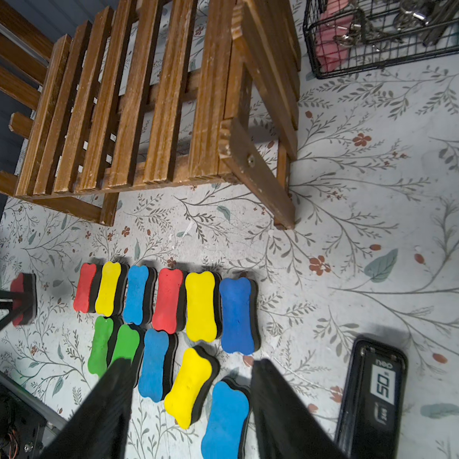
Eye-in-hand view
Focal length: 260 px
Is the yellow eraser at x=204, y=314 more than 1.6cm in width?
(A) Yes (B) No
A
